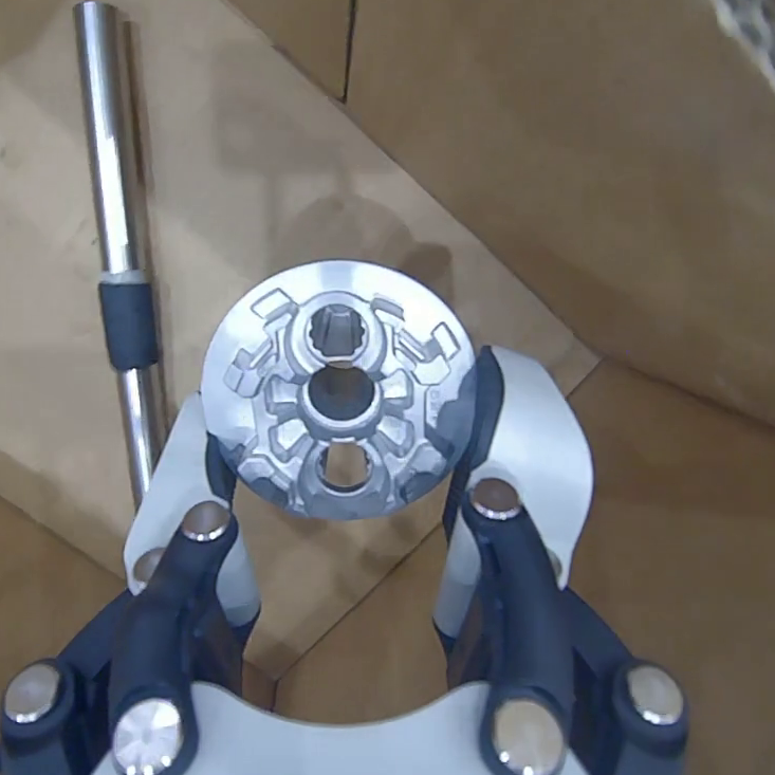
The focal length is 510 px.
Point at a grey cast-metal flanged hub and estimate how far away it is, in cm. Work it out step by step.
Pixel: (338, 361)
Edges: (202, 383), (471, 396)
Size in pixels = √((471 − 202)² + (396 − 383)²) = 269 px
True size ≈ 5.7 cm
Depth = focal length × true size / size in pixels = 510 × 5.7 / 269 = 10.8 cm
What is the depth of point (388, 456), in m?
0.11
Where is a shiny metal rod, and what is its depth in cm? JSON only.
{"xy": [104, 62], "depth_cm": 16.7}
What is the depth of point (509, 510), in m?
0.08
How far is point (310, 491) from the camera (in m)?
0.11
